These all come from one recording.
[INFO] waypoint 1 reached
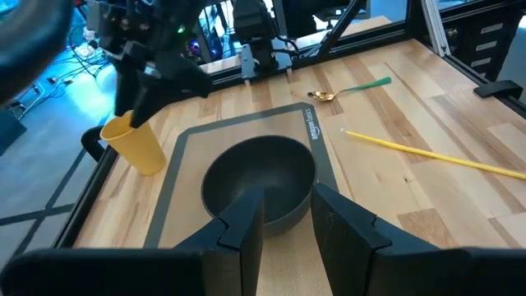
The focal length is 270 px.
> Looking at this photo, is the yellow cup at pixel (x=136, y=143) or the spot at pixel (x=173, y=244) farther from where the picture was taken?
yellow cup at pixel (x=136, y=143)
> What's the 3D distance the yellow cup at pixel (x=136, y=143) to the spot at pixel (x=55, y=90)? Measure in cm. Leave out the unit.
426.1
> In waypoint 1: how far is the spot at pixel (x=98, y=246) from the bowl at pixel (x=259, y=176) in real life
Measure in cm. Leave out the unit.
28.2
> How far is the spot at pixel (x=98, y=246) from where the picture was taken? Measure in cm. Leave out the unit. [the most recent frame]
42.1
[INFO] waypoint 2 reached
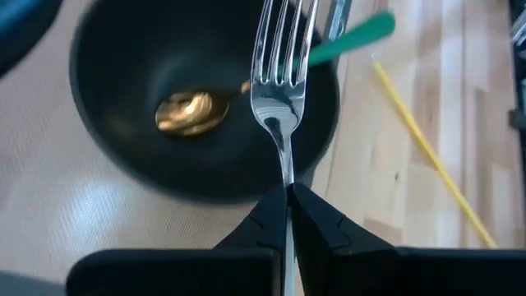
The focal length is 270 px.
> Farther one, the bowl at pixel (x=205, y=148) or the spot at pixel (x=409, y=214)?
spot at pixel (x=409, y=214)
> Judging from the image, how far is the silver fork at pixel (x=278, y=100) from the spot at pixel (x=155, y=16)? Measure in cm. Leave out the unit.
11.6
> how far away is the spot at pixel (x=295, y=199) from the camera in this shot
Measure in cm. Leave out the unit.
8.9
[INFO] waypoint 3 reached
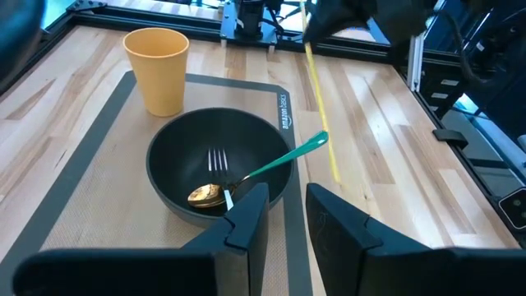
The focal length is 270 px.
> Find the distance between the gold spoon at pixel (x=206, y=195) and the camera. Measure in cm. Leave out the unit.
30.3
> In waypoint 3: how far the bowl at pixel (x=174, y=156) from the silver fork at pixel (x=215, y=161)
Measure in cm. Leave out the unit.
5.3
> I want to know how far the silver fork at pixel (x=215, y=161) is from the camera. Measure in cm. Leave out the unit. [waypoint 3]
34.3
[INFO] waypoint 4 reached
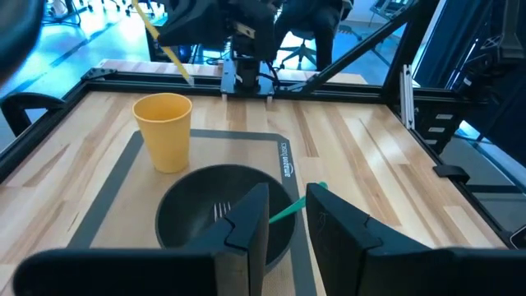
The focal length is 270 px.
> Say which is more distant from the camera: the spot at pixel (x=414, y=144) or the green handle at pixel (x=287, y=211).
spot at pixel (x=414, y=144)
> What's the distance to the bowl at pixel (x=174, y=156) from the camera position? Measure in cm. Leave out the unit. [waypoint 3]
31.3
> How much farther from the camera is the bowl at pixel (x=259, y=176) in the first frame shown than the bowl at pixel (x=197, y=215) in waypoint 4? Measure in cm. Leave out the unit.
6.3
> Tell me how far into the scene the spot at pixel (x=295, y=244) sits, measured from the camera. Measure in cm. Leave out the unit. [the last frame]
35.3
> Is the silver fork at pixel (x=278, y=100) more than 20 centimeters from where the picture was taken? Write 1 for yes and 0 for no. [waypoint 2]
0
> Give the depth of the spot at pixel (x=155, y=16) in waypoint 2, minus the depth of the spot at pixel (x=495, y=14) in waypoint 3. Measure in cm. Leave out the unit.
-44.5
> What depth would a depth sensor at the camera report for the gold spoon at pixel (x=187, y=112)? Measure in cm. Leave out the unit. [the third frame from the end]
19.1
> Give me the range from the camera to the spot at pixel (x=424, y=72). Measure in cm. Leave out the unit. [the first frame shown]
53.7
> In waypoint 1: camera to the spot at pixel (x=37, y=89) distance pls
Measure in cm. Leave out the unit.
356.9
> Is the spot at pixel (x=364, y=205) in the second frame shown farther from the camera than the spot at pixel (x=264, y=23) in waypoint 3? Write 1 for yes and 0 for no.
0
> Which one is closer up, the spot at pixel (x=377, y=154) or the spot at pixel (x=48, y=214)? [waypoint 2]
spot at pixel (x=48, y=214)
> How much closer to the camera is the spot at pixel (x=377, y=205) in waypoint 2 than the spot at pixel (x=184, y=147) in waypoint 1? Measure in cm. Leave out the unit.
29.5
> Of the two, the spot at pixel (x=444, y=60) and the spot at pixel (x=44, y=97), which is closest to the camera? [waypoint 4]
spot at pixel (x=44, y=97)
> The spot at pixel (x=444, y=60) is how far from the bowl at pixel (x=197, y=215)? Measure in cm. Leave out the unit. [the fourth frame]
299.1
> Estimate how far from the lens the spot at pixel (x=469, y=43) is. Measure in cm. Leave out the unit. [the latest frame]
231.0
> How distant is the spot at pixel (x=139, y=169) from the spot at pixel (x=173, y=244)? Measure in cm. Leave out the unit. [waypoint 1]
18.9
